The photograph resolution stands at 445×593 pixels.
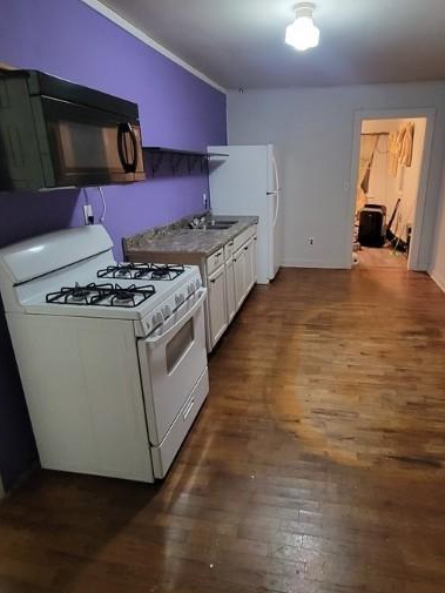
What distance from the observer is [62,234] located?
2025 millimetres

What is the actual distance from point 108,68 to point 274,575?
9.49 ft

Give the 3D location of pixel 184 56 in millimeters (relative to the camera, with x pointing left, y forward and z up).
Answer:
(331, 3364, 2265)

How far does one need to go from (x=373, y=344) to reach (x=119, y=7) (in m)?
3.07

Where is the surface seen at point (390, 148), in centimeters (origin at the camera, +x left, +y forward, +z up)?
(-325, 642, 285)

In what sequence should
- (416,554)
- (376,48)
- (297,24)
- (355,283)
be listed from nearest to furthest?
(416,554) → (297,24) → (376,48) → (355,283)

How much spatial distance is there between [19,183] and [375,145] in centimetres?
695

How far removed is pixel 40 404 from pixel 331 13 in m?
2.93

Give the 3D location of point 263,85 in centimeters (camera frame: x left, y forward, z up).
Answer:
(-55, 444, 271)

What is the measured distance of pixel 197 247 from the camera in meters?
2.76

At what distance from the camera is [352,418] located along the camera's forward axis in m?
2.17

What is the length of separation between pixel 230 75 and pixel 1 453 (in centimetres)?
408

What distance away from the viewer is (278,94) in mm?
4680

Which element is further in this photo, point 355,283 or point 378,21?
point 355,283

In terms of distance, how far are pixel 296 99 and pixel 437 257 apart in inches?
111

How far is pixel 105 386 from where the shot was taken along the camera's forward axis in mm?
1739

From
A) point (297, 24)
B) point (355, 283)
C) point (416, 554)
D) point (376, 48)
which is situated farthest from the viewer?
point (355, 283)

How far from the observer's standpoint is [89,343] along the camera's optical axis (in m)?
1.69

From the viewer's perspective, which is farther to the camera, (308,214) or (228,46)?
(308,214)

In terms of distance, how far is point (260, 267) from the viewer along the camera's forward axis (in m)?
4.58

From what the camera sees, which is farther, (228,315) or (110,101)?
(228,315)

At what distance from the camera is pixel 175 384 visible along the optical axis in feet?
6.34

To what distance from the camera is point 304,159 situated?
4849 mm
